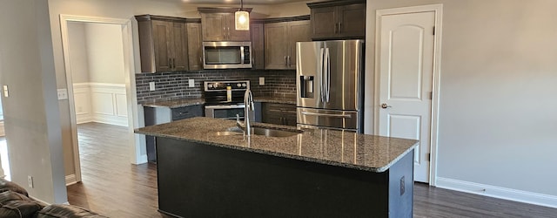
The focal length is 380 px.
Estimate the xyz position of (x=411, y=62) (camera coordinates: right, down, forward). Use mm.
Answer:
(1499, -526, 4320)

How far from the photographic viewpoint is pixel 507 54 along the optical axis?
3783 mm

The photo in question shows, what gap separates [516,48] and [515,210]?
1.56 m

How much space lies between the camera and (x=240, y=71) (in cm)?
632

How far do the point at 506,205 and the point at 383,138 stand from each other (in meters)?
1.83

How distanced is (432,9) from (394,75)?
32.2 inches

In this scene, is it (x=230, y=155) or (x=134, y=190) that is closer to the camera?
(x=230, y=155)

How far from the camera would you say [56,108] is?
138 inches

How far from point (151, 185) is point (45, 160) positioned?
1.23 m

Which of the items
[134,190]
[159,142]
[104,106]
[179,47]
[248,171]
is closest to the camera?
[248,171]

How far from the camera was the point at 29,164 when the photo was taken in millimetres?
3773

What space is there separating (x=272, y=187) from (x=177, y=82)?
3.53 m

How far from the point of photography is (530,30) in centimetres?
365

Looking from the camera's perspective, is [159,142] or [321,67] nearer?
[159,142]

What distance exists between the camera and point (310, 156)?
7.83 ft

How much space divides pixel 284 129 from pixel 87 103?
293 inches

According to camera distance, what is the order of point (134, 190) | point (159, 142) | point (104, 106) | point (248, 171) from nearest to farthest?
point (248, 171) < point (159, 142) < point (134, 190) < point (104, 106)

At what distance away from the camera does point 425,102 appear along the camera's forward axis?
14.1ft

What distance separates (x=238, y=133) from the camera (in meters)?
3.21

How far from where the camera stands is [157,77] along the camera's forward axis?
5.64 m

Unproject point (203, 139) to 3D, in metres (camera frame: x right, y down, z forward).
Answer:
(-0.57, 0.23, 2.91)

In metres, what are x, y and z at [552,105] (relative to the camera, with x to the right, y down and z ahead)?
(2.59, -0.03, 3.62)
